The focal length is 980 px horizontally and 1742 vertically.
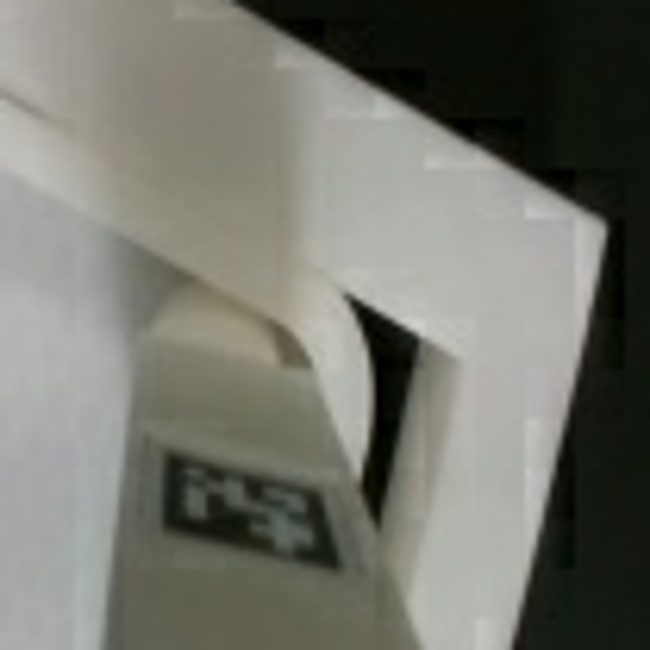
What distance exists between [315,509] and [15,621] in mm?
105

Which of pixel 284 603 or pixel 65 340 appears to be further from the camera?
pixel 65 340

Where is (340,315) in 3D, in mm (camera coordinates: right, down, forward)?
(3, -1, 176)

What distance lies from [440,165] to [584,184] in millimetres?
44

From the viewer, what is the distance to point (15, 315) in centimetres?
19.5

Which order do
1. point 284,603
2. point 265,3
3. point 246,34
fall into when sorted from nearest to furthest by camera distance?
point 284,603 < point 246,34 < point 265,3

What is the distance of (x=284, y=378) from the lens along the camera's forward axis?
16.8cm

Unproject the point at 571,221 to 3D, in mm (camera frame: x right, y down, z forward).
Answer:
(43, -10, 181)

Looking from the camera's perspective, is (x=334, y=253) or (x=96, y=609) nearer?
(x=334, y=253)

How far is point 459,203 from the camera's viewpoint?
0.178 metres

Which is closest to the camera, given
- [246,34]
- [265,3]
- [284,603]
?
[284,603]

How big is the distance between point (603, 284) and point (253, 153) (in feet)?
0.262

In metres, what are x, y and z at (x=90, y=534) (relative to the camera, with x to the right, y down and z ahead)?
(-0.049, 0.025, 0.202)

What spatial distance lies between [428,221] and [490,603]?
0.042 meters

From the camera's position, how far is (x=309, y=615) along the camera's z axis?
0.317ft

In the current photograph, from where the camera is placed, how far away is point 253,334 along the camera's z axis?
17.9cm

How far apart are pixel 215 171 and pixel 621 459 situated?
0.097 m

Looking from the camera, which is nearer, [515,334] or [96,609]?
[515,334]

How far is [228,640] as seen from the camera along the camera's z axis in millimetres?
88

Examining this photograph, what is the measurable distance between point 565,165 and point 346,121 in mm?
55

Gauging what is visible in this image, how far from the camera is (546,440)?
0.184 m

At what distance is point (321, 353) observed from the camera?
177 millimetres

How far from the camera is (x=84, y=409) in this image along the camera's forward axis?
19.9cm
